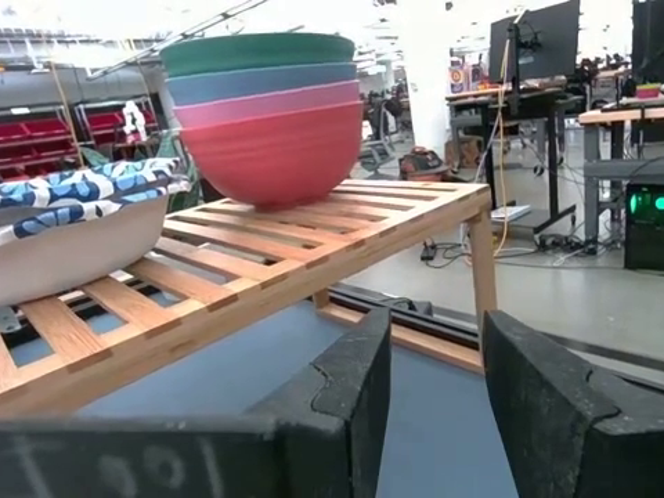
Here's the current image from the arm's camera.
1. Please give the horizontal and the vertical move that line up the jaws with the pink bowl at <246, 108>.
0.110 m to the left, 0.043 m up
2. how far is the patterned bowl at <47, 233> off the gripper centerline, left or right?
0.159 m to the left
3. The pink bowl at <246, 108> — depth?
0.288 m
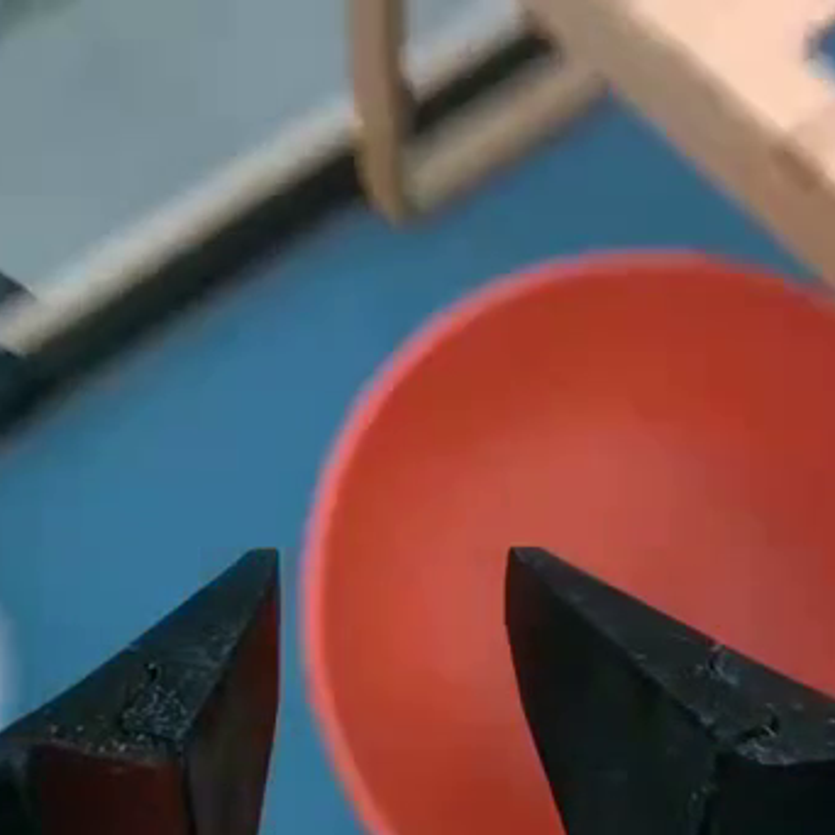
4. how far is the bowl at <643, 416> off the gripper centerline, left or right?
0.077 m to the right
5. The bowl at <643, 416> — depth?
0.214 m
